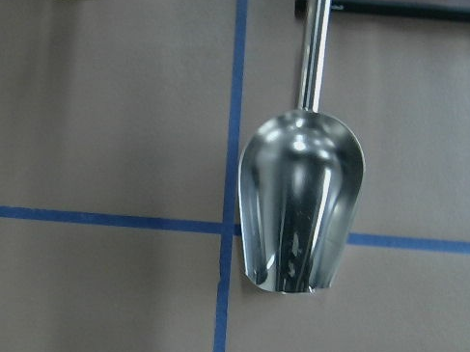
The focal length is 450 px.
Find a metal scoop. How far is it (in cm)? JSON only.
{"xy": [301, 201], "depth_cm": 35.4}
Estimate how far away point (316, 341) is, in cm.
37.1
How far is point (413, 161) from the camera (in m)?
0.387
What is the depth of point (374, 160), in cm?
38.8
